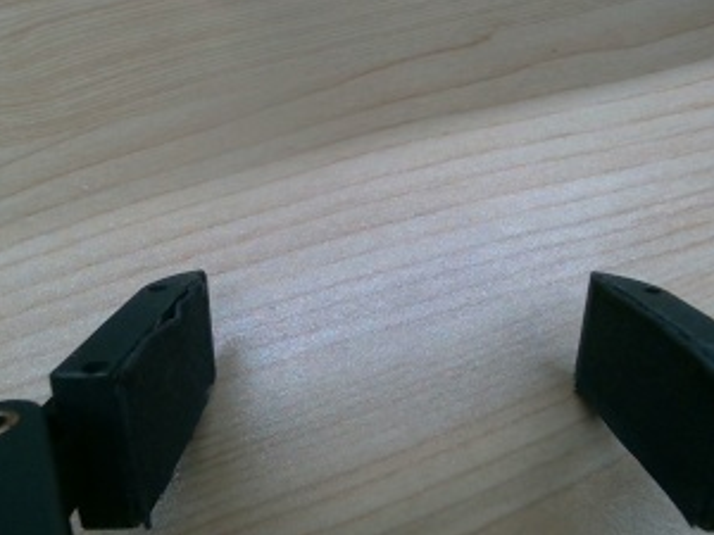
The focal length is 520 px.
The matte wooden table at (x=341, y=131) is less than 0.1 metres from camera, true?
No.

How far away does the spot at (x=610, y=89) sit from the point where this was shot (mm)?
146 millimetres.

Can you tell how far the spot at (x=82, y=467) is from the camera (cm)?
6 centimetres.

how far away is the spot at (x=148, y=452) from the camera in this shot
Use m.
0.06 metres.

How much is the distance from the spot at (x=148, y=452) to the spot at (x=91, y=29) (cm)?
14 centimetres.

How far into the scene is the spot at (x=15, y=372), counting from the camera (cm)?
10 centimetres.

